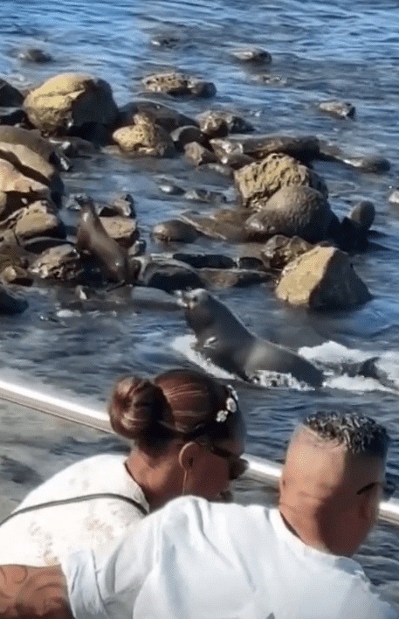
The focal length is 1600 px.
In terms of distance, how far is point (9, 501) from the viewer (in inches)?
238

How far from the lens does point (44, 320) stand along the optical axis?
10954 millimetres

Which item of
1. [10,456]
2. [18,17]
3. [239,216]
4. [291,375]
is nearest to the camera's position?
[10,456]

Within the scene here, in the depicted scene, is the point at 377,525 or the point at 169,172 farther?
the point at 169,172

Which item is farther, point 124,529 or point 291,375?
point 291,375

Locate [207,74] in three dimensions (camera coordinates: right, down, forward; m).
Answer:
(0.09, -2.65, 18.11)

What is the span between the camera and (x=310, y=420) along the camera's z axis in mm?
3094

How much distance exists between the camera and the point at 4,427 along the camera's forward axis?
5.97m

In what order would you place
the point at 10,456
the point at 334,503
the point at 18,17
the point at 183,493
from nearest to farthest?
the point at 334,503, the point at 183,493, the point at 10,456, the point at 18,17

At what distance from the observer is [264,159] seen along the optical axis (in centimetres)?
1422

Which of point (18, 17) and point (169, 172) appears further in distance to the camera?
point (18, 17)

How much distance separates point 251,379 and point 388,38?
11002mm

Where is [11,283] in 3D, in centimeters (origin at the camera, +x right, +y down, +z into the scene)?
(-134, -18, 1145)

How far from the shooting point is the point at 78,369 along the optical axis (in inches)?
403

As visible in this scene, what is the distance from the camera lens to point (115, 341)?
1076 centimetres

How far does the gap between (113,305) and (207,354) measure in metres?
1.09

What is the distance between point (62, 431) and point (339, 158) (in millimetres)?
10721

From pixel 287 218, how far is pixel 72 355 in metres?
3.07

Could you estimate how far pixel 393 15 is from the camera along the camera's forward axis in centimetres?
2160

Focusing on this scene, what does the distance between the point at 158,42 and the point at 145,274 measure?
797cm

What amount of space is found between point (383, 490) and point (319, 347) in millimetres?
7787

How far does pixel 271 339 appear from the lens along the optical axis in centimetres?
1103

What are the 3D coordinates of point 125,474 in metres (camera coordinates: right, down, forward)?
(-0.17, 0.37, 3.58)
